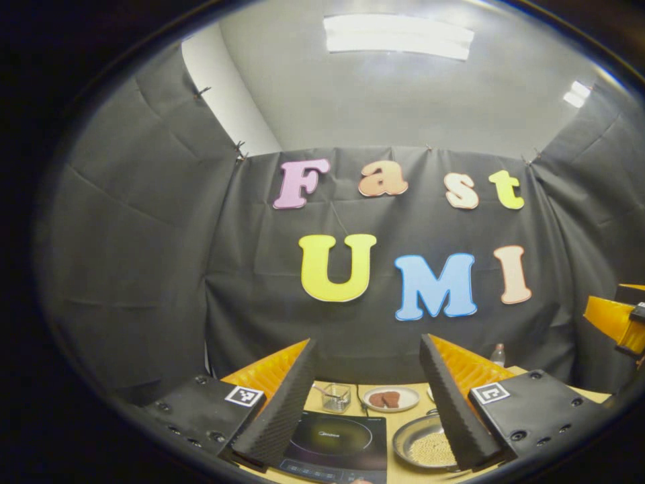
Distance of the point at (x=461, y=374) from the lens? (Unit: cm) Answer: Looks like 7.4 cm.
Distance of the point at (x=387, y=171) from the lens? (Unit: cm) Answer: Looks like 109.1 cm.
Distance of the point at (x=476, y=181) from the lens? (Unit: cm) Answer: Looks like 94.4 cm.
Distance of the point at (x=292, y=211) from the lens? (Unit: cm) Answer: Looks like 112.7 cm.
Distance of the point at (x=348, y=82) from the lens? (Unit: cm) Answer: Looks like 169.9 cm.
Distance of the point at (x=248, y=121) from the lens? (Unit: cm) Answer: Looks like 202.6 cm.
